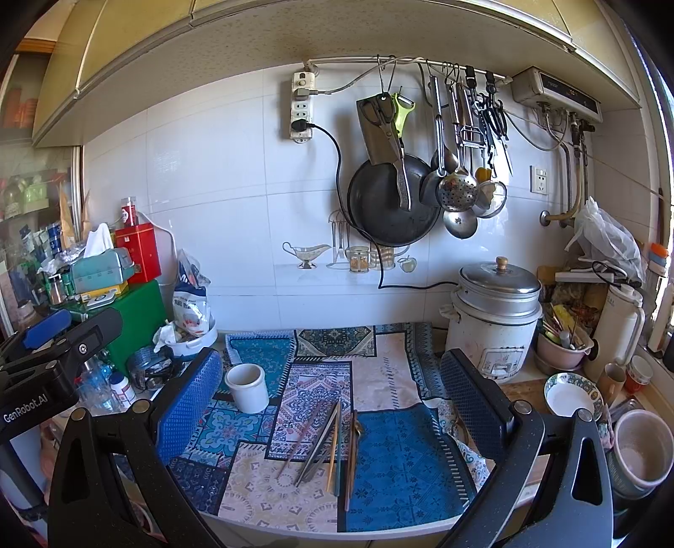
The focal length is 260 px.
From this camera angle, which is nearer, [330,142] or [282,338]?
[330,142]

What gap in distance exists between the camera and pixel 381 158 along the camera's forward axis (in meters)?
0.543

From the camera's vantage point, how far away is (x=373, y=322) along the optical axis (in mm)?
769

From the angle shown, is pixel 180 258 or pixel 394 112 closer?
pixel 394 112

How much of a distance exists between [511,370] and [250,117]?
95.4cm

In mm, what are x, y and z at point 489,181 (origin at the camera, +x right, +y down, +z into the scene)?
(394, -238, 520)

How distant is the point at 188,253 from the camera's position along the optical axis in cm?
74.0

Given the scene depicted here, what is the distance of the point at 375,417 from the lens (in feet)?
1.676

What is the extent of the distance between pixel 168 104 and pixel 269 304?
755 millimetres

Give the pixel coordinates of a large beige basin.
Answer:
[643, 447]

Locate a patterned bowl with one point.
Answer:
[571, 396]

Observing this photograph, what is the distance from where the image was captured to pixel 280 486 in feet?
1.143

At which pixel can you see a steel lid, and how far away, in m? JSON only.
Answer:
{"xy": [500, 278], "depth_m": 0.510}

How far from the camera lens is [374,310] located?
2.480 feet

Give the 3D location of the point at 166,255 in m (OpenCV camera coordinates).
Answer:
(-0.547, -0.076, 0.746)

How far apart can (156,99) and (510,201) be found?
1.148m

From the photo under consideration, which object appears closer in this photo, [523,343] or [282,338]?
[523,343]

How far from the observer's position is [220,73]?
0.516m

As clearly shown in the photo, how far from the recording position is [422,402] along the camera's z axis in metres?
0.524

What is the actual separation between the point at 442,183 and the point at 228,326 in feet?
2.505
